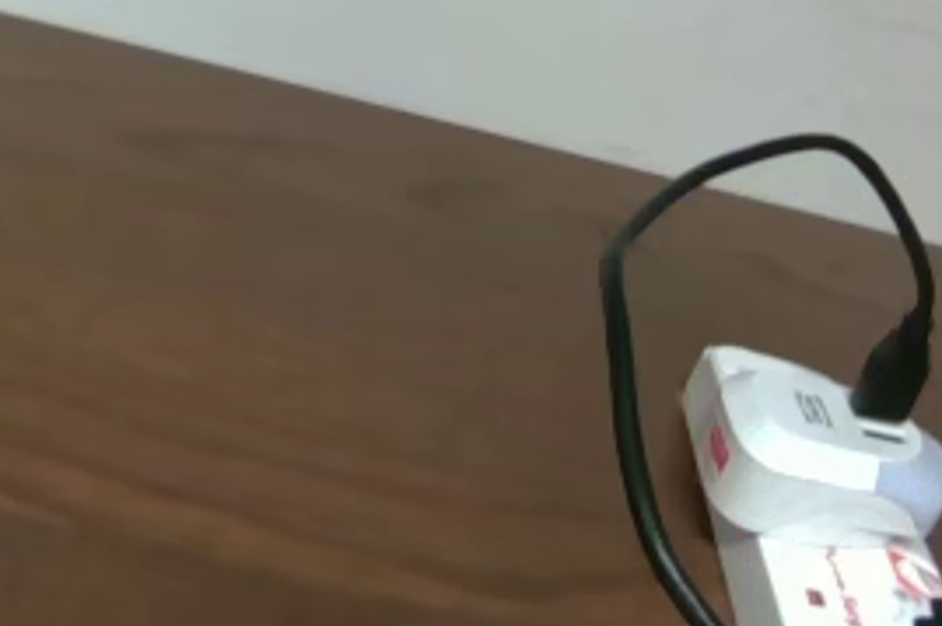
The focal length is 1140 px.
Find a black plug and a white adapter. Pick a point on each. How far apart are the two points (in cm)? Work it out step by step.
Black plug: at (898, 361), depth ≈ 33.3 cm
White adapter: at (821, 480), depth ≈ 32.6 cm
Difference in the image plane ≈ 4.2 cm
Depth difference = 33.3 - 32.6 = 0.7 cm
Distance = sqrt(difference in the image plane^2 + depth difference^2) = sqrt(4.2^2 + 0.7^2) = 4.3 cm
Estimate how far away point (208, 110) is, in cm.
55.7
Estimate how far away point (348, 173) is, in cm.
53.1
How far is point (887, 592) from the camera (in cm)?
31.8
